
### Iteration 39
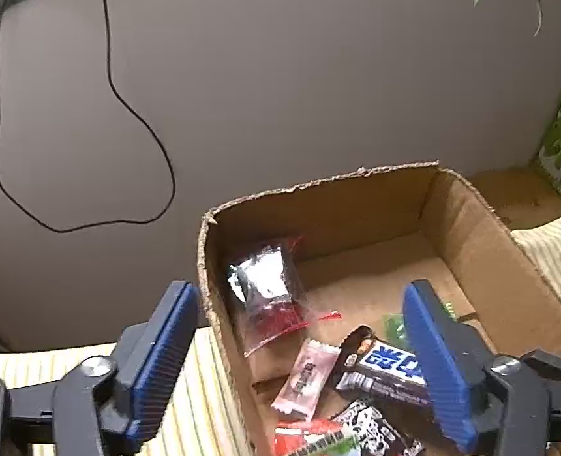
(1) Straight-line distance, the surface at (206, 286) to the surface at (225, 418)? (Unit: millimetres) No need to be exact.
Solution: 80
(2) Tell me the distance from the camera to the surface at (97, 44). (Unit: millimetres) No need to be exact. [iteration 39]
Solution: 361
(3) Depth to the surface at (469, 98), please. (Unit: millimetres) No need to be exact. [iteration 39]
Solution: 578

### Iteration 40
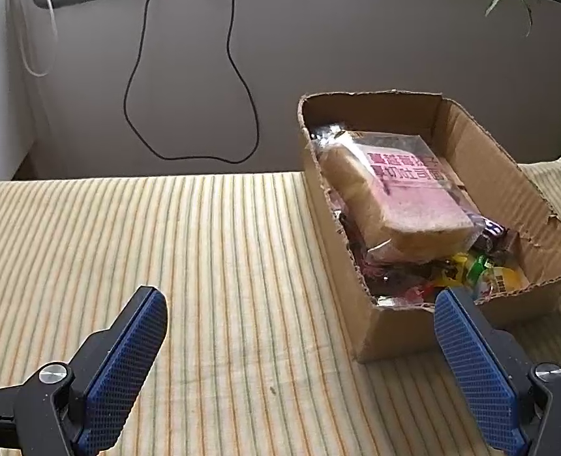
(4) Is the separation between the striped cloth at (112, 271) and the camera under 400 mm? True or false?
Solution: true
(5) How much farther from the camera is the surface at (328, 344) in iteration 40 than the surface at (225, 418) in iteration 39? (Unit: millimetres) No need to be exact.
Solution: 50
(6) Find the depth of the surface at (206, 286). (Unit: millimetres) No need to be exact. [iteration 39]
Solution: 192
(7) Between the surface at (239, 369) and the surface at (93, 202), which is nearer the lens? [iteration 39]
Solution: surface at (239, 369)
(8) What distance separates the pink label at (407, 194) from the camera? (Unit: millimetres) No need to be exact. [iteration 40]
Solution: 269
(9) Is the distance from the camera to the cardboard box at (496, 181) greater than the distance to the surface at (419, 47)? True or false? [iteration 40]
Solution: false
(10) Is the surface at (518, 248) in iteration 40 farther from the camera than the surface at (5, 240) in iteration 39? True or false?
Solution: false
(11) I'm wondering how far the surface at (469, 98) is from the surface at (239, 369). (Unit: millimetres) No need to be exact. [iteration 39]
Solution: 577
